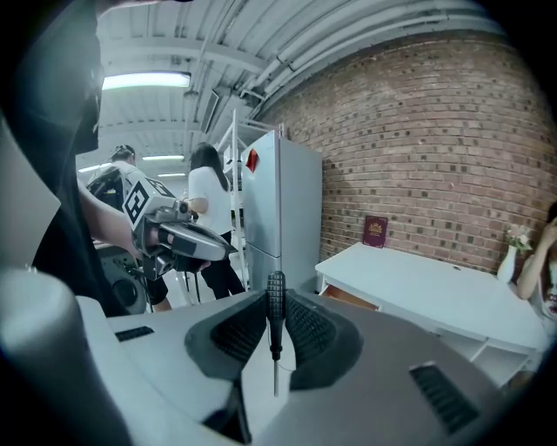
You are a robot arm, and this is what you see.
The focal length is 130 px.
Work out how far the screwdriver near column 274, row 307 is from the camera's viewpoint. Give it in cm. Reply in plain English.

The screwdriver near column 274, row 307 lies at roughly 10.4 centimetres from the camera.

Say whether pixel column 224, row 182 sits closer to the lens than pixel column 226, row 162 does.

yes

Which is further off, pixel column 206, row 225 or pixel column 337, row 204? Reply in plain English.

For pixel column 206, row 225 versus pixel column 337, row 204, the deeper object is pixel column 337, row 204.

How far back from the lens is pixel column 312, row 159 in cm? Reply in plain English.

Measured from the camera, pixel column 312, row 159 is 98.1 centimetres away.

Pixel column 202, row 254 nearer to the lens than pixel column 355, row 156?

yes

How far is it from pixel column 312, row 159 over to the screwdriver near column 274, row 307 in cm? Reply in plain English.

Pixel column 312, row 159 and the screwdriver near column 274, row 307 are 109.8 centimetres apart.

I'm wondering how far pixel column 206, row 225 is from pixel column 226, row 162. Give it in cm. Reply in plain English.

Pixel column 226, row 162 and pixel column 206, row 225 sit about 76.5 centimetres from each other.

